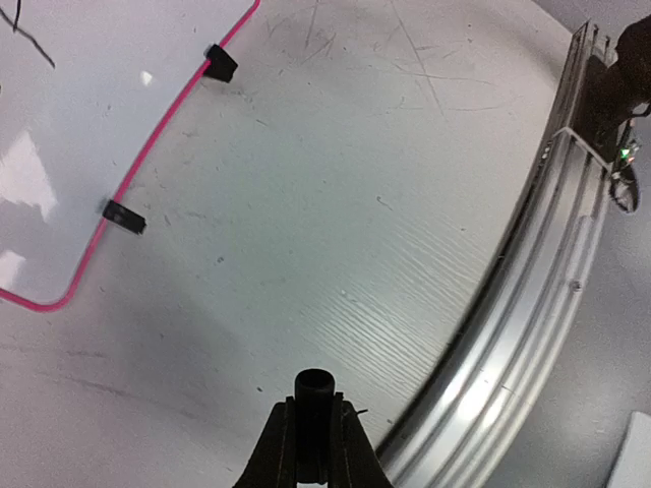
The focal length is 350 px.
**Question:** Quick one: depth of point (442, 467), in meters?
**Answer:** ~0.230 meters.

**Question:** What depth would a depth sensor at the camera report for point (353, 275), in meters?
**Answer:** ~0.266 meters.

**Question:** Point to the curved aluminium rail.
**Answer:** (529, 305)

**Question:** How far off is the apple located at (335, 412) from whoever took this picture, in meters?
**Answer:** Not found.

